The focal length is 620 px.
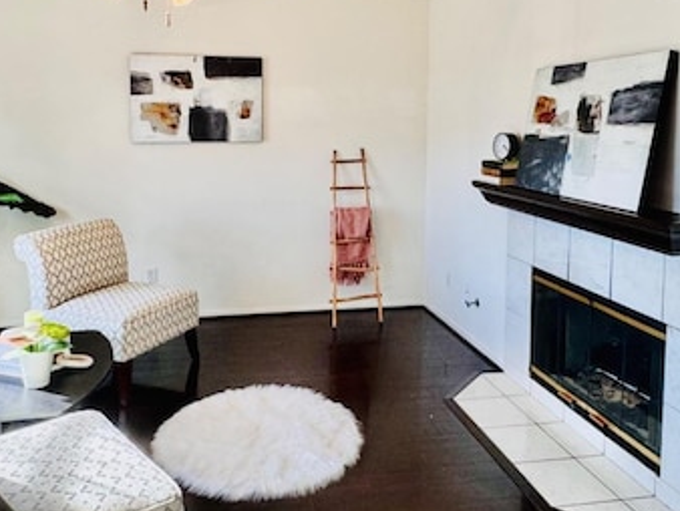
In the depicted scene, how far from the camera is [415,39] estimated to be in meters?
4.85

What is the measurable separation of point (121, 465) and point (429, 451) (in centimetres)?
159

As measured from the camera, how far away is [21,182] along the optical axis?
14.4 ft

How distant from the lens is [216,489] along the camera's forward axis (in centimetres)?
275

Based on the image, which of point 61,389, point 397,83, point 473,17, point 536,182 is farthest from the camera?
point 397,83

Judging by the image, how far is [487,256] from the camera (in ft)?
13.7

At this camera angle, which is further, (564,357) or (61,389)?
(564,357)

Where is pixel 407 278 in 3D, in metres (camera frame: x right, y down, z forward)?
(0.55, 0.16, 5.25)

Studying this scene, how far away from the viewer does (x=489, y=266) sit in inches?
163

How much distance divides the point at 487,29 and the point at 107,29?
2706 millimetres

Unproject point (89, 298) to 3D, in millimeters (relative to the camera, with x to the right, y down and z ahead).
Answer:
(-1477, 239, 3664)

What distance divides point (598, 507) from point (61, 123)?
3999mm

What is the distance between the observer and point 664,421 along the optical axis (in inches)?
107

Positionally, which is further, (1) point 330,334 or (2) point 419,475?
(1) point 330,334

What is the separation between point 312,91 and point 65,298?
2345 millimetres

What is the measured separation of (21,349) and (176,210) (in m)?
2.21

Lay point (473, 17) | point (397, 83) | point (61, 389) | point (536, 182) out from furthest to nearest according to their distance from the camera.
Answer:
1. point (397, 83)
2. point (473, 17)
3. point (536, 182)
4. point (61, 389)

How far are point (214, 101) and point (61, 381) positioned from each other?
2.56 metres

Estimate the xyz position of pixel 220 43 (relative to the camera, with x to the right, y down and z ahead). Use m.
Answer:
(-0.91, -1.61, 4.49)

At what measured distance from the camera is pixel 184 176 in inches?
183

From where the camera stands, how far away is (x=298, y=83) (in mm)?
4697

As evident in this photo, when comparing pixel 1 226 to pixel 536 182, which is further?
pixel 1 226

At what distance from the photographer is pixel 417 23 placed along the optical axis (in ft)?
15.8
